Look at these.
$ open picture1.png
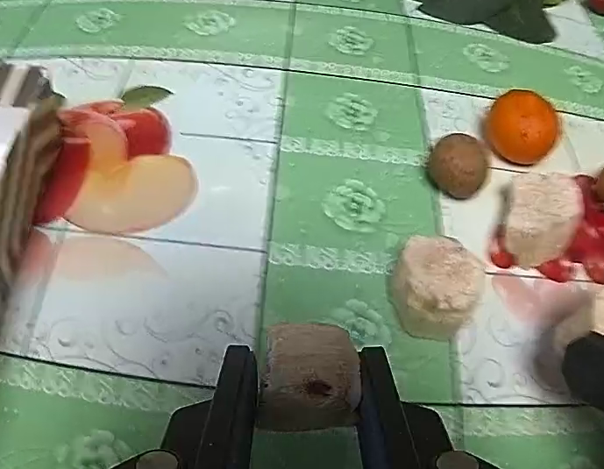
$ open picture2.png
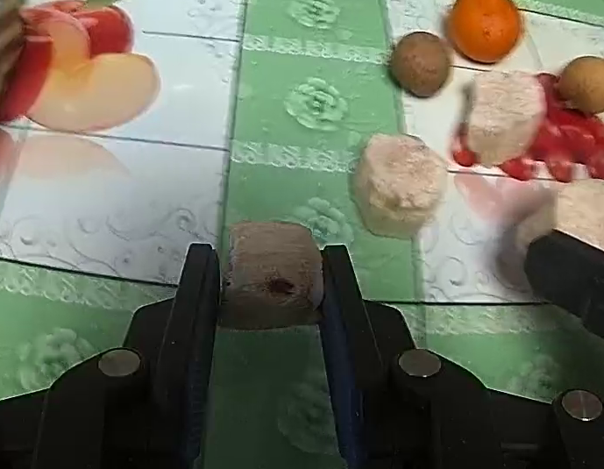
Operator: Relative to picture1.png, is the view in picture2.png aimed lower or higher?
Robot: lower
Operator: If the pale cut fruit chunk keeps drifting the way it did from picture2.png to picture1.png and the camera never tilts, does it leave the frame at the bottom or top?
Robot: bottom
